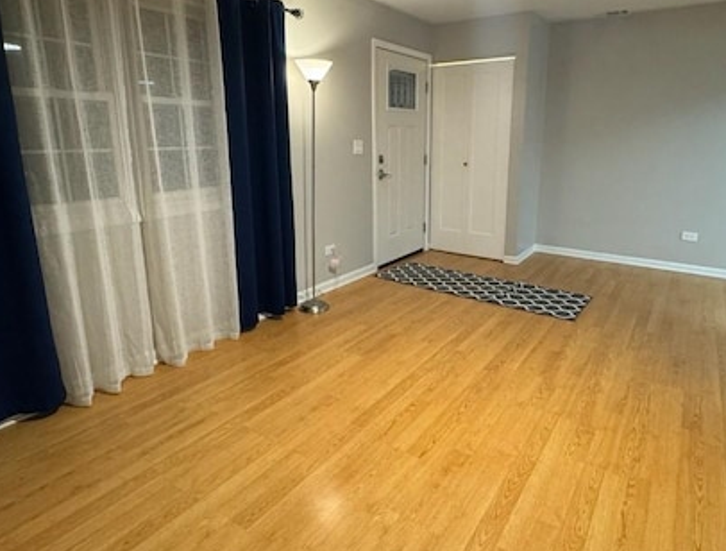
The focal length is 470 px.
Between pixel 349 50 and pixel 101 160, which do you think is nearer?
pixel 101 160

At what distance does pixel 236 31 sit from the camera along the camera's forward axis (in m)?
2.77

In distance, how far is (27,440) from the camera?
2308mm

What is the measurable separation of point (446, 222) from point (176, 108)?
10.7 feet

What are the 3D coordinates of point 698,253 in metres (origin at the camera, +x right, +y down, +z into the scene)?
(3.28, -0.23, 4.38)

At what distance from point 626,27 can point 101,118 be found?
4.60 m

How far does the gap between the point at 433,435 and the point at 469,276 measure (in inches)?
94.7

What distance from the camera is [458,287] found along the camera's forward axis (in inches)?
163

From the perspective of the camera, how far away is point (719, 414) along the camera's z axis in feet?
7.68

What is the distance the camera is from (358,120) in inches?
157

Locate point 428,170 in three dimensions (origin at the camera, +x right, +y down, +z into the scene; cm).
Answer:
(75, -119, 512)

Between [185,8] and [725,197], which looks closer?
[185,8]

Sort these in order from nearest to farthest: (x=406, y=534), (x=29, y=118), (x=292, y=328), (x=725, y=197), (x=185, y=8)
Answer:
(x=406, y=534) < (x=29, y=118) < (x=185, y=8) < (x=292, y=328) < (x=725, y=197)

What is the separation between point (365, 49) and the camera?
392 cm

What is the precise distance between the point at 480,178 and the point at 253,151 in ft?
8.66

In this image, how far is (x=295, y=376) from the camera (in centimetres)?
279

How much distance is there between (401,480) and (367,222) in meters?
2.74

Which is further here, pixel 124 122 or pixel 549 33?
pixel 549 33

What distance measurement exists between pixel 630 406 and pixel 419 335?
52.3 inches

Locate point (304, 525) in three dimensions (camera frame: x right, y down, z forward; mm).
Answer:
(-202, 897, 1814)

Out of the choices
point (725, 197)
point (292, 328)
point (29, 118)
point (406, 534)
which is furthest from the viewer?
point (725, 197)

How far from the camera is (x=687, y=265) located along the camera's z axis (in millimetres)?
4463

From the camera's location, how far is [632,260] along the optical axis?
4756mm
